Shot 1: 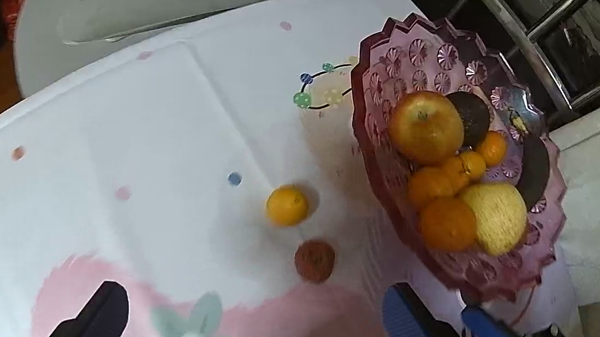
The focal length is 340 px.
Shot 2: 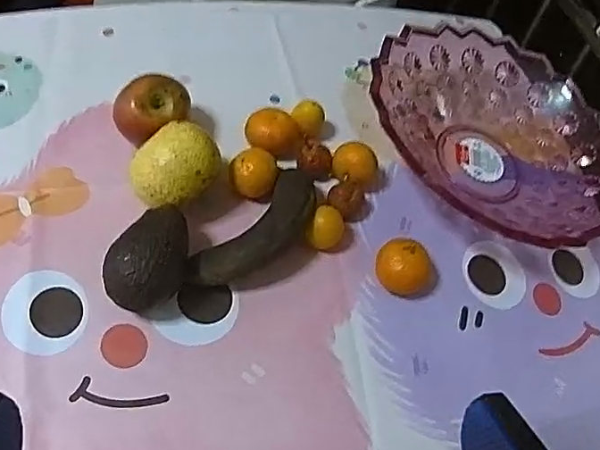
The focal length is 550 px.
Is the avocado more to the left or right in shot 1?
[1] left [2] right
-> [2] right
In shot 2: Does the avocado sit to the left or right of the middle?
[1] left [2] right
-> [1] left
